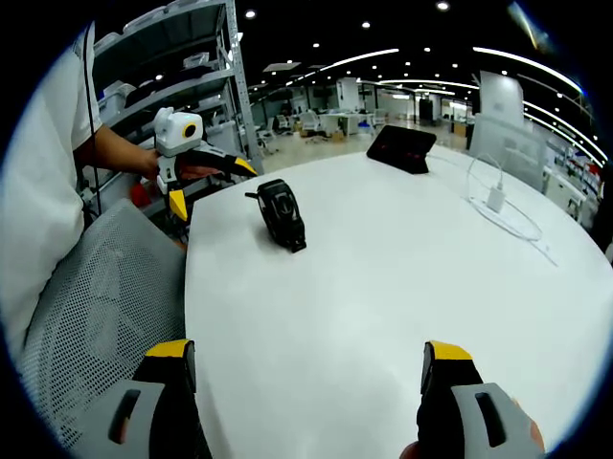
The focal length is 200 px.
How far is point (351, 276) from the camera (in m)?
0.234
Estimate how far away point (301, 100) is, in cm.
494.0
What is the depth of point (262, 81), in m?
4.346
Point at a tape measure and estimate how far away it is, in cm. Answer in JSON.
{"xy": [283, 215], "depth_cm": 27.7}
